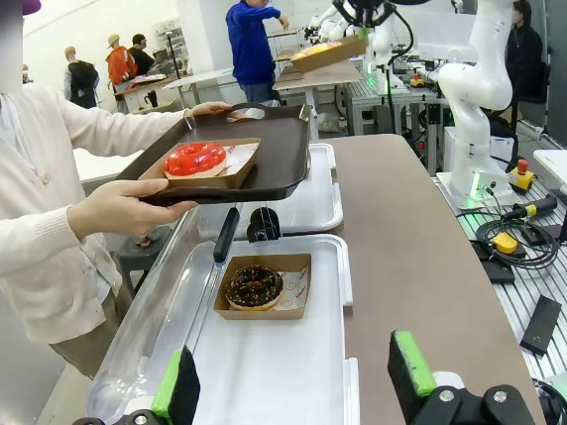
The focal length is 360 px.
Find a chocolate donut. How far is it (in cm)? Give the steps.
Pixel: (252, 285)
Edges: (227, 286), (283, 286)
Apparent size = 283 - 227 = 56 px
True size ≈ 8.8 cm
Distance = focal length · true size / apparent size = 360 · 8.8 / 56 = 56.6 cm
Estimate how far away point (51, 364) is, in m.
1.660
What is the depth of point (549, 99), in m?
2.655
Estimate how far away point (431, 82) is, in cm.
211.0
